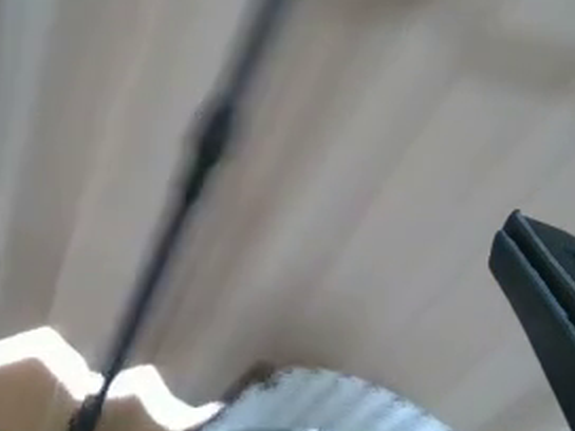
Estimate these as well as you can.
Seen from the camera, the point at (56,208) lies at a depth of 89 cm.
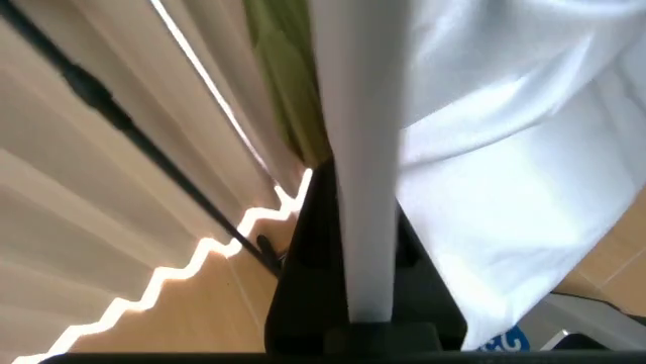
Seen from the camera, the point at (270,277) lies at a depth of 100 cm.
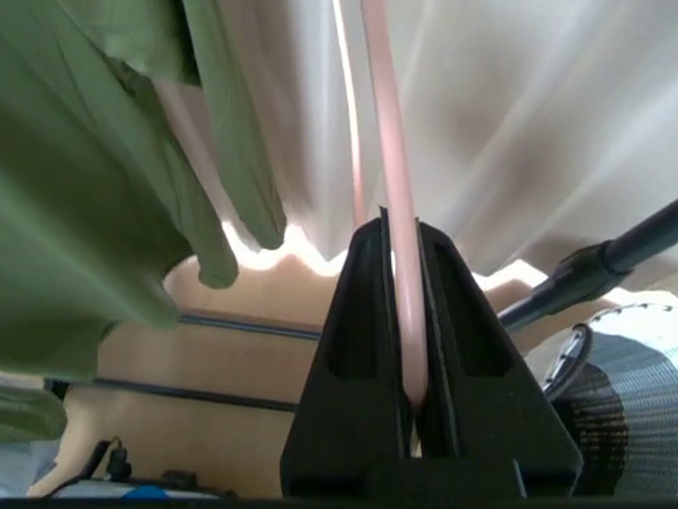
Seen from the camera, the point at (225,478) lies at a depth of 91 cm.
